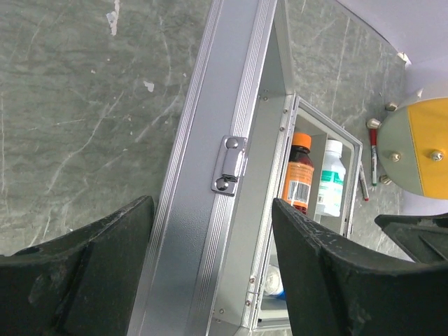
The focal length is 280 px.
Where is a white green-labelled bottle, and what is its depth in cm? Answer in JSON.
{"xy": [332, 178], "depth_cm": 35.0}
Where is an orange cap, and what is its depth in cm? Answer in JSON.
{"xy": [301, 139], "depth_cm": 32.3}
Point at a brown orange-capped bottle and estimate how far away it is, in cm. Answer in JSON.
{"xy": [301, 168], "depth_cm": 31.0}
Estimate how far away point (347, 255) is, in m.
0.073
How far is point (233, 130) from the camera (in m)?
0.134
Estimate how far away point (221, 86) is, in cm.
14.1
